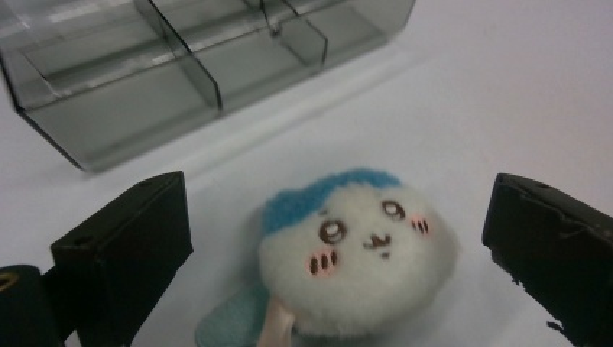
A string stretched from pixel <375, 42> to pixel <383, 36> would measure 0.2 inches.
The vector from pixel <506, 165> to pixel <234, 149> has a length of 5.2 inches.
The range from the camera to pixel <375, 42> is 7.2 inches.
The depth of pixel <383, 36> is 7.2 inches.
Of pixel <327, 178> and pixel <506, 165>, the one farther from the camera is pixel <506, 165>.
